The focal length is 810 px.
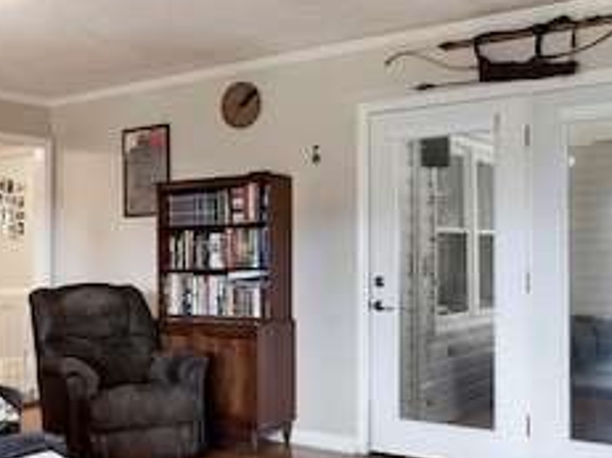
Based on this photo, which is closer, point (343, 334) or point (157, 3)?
point (157, 3)

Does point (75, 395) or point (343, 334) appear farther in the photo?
point (343, 334)

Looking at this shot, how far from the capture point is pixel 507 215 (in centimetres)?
454

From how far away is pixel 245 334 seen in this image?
15.9ft

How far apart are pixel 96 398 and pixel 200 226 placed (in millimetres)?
1480

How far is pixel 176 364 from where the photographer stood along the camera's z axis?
4736 millimetres

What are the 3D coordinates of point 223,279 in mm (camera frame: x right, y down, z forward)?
(-542, 321, 5163)

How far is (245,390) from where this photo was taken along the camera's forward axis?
4.84 meters

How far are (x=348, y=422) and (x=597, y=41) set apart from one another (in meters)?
2.45

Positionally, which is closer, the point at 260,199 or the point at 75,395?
the point at 75,395

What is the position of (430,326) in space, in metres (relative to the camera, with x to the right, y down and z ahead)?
(0.67, 0.56, 4.81)

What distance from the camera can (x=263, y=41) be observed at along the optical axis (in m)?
4.84

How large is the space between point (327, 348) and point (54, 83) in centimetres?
269

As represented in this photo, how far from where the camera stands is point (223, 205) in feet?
17.1

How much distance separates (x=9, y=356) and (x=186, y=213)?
2.32m

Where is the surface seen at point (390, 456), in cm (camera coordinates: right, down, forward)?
(46, 132, 486)

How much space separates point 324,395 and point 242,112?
188cm

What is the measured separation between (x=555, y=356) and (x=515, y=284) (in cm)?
40

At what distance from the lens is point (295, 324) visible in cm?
516

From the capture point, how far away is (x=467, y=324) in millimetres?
4691

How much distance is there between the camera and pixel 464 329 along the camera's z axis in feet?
15.4
